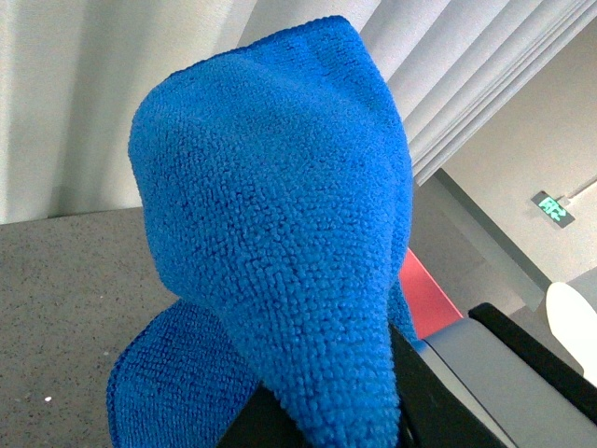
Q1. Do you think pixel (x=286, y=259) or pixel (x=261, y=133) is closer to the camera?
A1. Looking at pixel (x=286, y=259) and pixel (x=261, y=133), the camera sits closer to pixel (x=286, y=259).

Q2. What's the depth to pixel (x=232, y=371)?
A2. In camera coordinates, pixel (x=232, y=371) has a depth of 10.5 centimeters.

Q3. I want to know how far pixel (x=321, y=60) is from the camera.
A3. Looking through the camera, pixel (x=321, y=60) is about 13.5 centimeters away.

